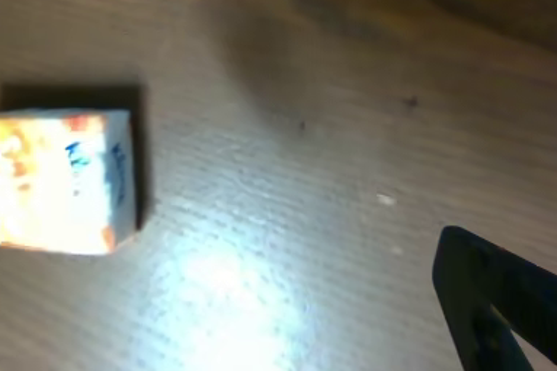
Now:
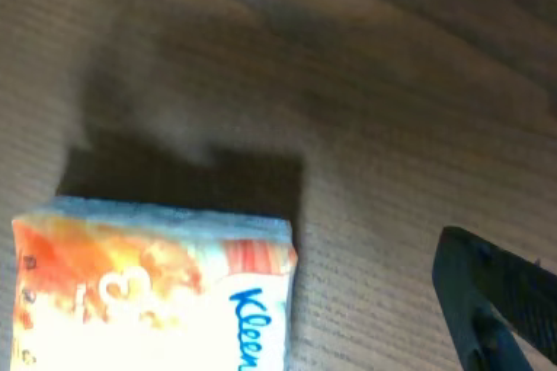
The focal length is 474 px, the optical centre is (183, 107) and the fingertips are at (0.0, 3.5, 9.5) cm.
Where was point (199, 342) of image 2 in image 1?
[49, 179]
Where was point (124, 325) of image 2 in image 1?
[7, 173]
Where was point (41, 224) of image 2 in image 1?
out of view
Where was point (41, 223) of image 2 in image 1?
out of view
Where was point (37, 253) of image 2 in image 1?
out of view
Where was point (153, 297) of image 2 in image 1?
[23, 154]
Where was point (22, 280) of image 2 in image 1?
out of view
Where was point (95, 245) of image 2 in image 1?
out of view
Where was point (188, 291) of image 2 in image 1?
[40, 147]
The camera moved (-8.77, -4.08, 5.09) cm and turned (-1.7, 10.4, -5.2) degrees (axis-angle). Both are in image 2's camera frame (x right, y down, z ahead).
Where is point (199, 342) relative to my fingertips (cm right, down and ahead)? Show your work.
In image 1: (49, 179)
Lens distortion: small
With the camera's turn undone = (49, 179) rotated by (1.7, -10.4, 5.2) degrees = (-55, 152)
Disparity in x = -55 - 199 = -254 px
Pixels from centre = -55 - 183 = -238 px
Depth = (focal length * move right - pixels from centre * move ahead) / disparity = (474 * (-8.77) - (-238) * 5.09) / (-254) = (-4156.98 - (-1211.42)) / (-254) = -2945.56 / (-254) = 11.6 cm
Right of the camera = (x - centre x) * depth / focal length = (199 - 183) * 11.6 / 474 = 0.4 cm
Down from the camera = (y - centre y) * depth / focal length = (342 - 107) * 11.6 / 474 = 5.8 cm
Offset = (right, down, depth) - fingertips = (0.4, 5.8, 11.6) - (0.0, 3.5, 9.5) = (0.4, 2.3, 2.1) cm
Would the fingertips close on that exact spot? no
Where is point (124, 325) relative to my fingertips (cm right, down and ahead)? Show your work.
In image 1: (7, 173)
Lens distortion: small
With the camera's turn undone = (7, 173) rotated by (1.7, -10.4, 5.2) degrees = (-104, 142)
Disparity in x = -104 - 124 = -228 px
Pixels from centre = -104 - 183 = -287 px
Depth = (focal length * move right - pixels from centre * move ahead) / disparity = (474 * (-8.77) - (-287) * 5.09) / (-228) = (-4156.98 - (-1460.83)) / (-228) = -2696.15 / (-228) = 11.8 cm
Right of the camera = (x - centre x) * depth / focal length = (124 - 183) * 11.8 / 474 = -1.5 cm
Down from the camera = (y - centre y) * depth / focal length = (325 - 107) * 11.8 / 474 = 5.4 cm
Offset = (right, down, depth) - fingertips = (-1.5, 5.4, 11.8) - (0.0, 3.5, 9.5) = (-1.5, 1.9, 2.3) cm
Would the fingertips close on that exact spot? no
